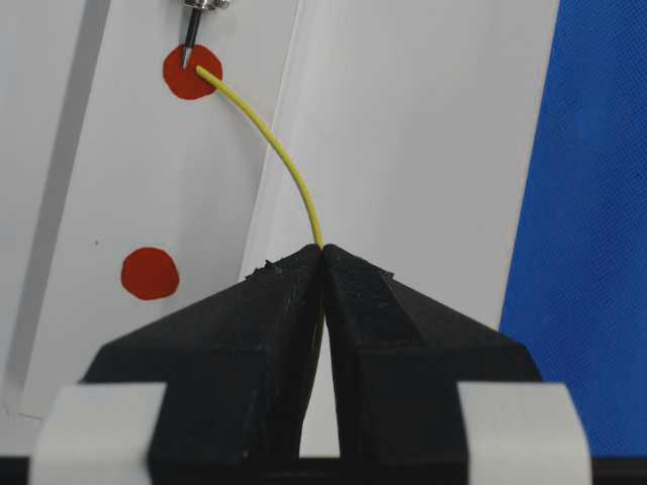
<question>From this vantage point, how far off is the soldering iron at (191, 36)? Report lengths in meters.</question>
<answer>0.183m.</answer>
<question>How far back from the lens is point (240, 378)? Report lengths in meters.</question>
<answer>0.070m.</answer>
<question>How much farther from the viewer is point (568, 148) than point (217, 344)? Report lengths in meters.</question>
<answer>0.143m.</answer>
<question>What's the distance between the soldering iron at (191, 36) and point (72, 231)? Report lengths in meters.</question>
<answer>0.066m.</answer>
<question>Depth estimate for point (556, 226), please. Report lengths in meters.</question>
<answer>0.219m.</answer>
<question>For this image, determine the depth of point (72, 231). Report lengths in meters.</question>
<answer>0.185m.</answer>
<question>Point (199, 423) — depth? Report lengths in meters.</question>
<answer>0.065m.</answer>
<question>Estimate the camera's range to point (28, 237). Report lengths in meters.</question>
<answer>0.202m.</answer>
